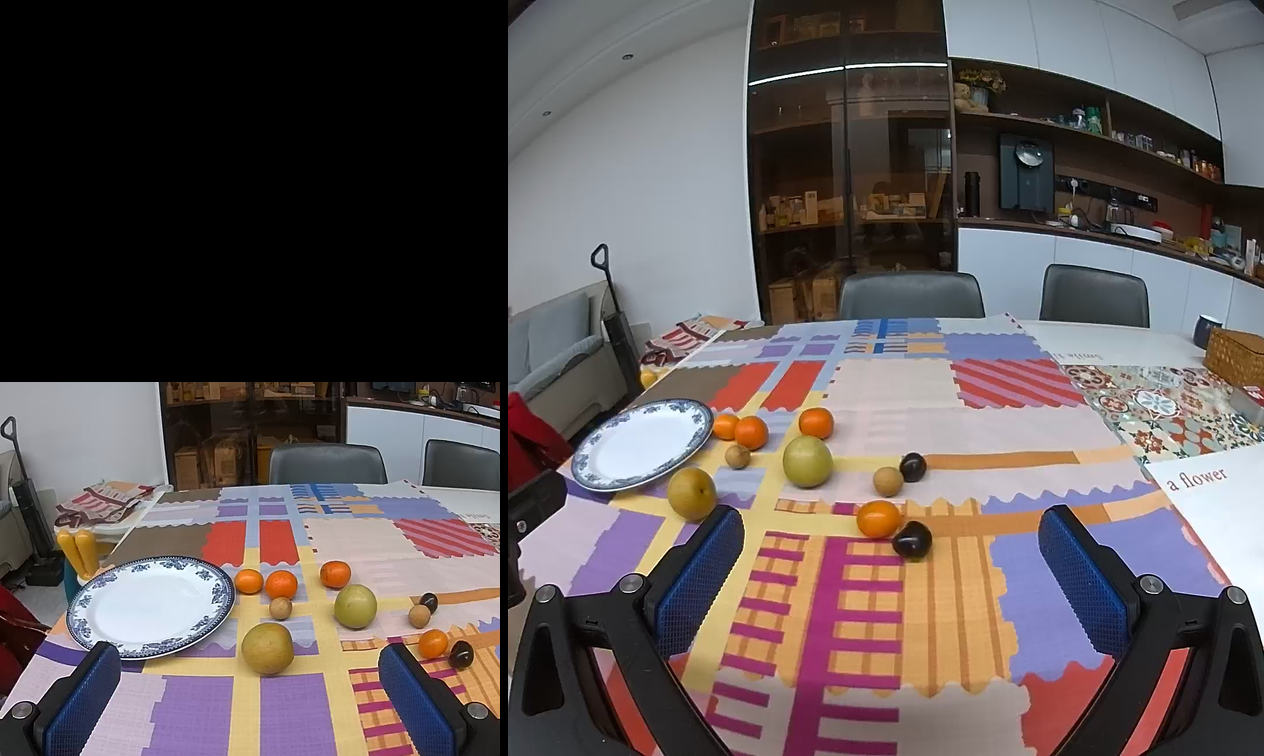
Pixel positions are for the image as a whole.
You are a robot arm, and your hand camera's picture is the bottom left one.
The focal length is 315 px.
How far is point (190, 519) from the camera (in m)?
0.642
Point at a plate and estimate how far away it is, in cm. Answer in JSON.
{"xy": [151, 643], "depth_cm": 30.9}
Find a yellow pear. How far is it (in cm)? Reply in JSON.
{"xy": [268, 648], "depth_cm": 26.5}
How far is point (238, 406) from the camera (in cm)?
132.6
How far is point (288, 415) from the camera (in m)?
1.375
